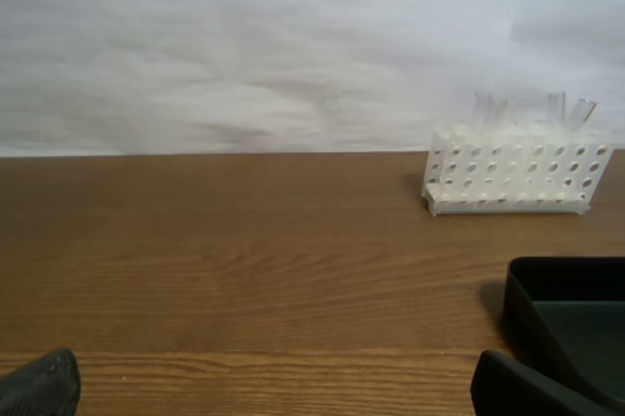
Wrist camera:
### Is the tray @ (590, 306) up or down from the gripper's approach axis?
Down.

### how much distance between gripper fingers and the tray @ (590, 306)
Approx. 0.363 m.

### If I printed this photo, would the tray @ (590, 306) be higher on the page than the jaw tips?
Yes.

